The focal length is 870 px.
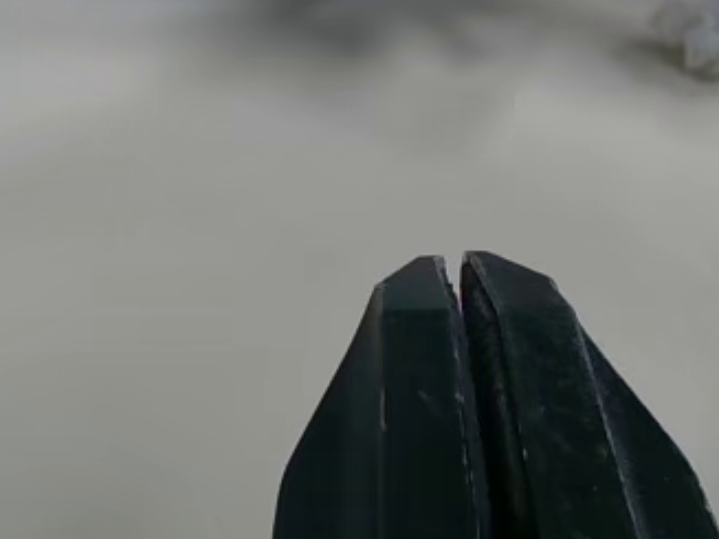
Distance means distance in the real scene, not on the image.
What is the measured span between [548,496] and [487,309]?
22mm

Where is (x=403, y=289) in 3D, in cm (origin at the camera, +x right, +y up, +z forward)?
(0.4, -0.2, 8.3)

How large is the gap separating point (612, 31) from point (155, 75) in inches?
7.16

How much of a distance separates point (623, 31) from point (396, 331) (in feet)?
1.00

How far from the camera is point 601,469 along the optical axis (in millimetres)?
64

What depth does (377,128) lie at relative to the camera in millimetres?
287

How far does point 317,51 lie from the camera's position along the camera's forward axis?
0.32m

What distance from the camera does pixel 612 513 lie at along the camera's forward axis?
0.200 feet

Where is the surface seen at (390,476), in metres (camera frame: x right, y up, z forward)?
(0.002, -0.015, 0.063)

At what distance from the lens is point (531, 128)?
0.960ft

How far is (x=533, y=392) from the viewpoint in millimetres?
69

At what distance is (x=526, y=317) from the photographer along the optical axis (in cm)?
7.7

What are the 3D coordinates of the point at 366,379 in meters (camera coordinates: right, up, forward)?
(0.001, -0.009, 0.071)

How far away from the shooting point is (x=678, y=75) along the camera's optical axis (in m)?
0.32

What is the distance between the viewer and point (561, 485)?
6.2 cm
